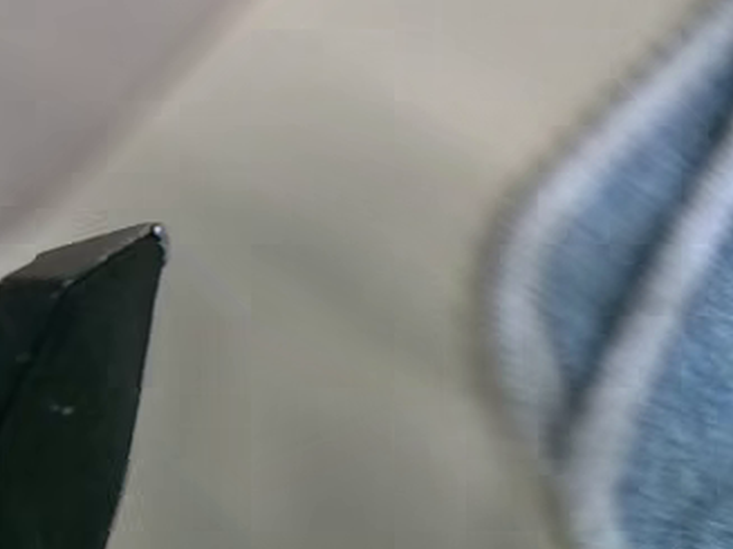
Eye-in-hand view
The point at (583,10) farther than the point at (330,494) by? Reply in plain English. Estimated 25 millimetres.
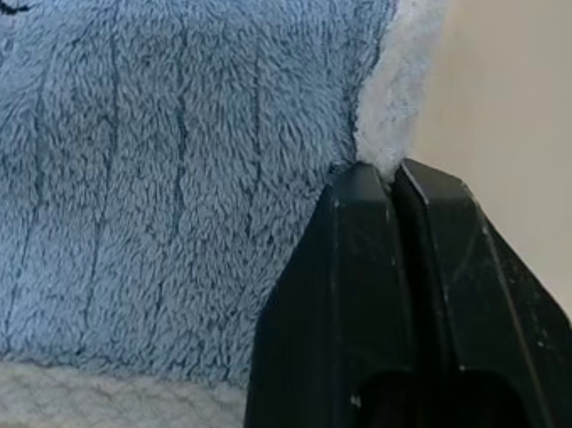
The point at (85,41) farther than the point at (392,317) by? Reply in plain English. Estimated 44 millimetres.
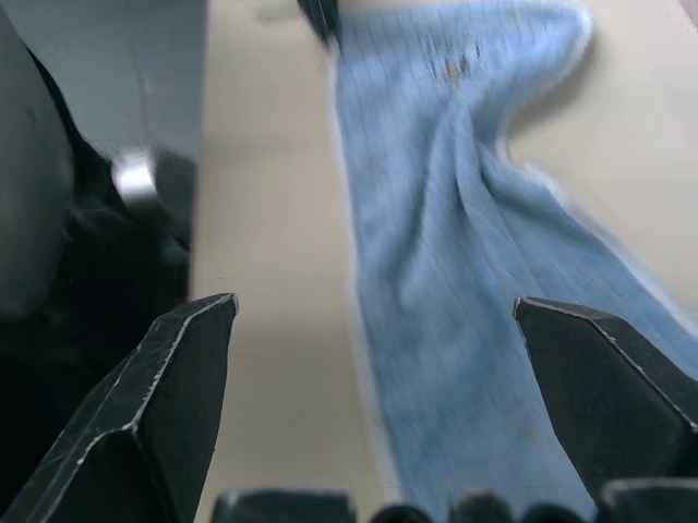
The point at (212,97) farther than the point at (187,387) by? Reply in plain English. Estimated 249 millimetres.
